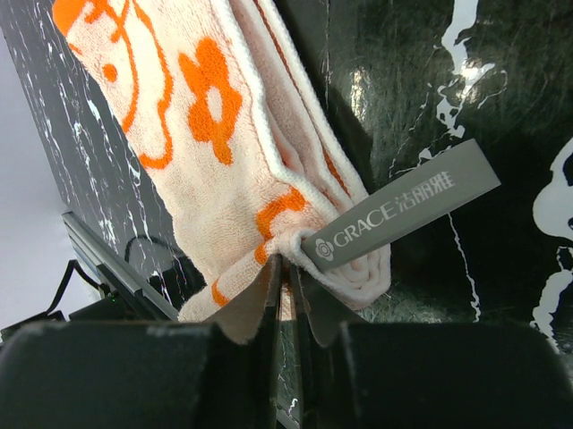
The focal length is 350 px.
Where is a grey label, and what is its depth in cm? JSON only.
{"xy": [458, 176], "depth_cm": 9.3}
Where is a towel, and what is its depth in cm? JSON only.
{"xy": [203, 82], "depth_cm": 14.3}
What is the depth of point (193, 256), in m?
0.199
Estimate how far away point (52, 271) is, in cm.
67.0
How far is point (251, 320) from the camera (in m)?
0.081
